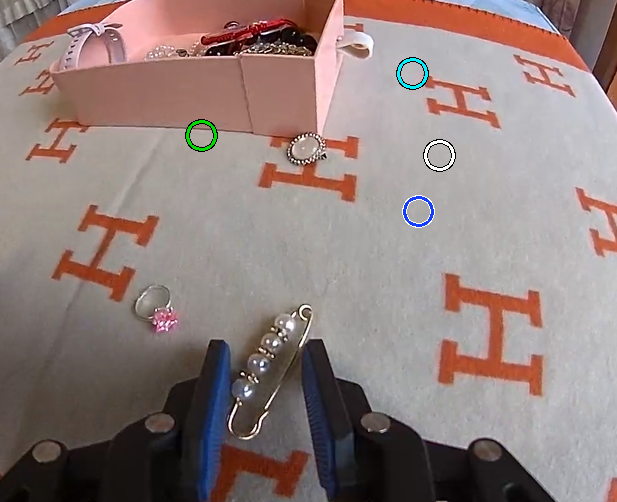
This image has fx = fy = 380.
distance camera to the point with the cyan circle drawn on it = 9.0 inches
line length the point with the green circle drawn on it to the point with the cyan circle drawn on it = 5.7 inches
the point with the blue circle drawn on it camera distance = 6.5 inches
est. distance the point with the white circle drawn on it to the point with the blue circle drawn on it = 1.6 inches
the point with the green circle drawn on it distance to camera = 7.8 inches
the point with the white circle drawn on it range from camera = 7.3 inches
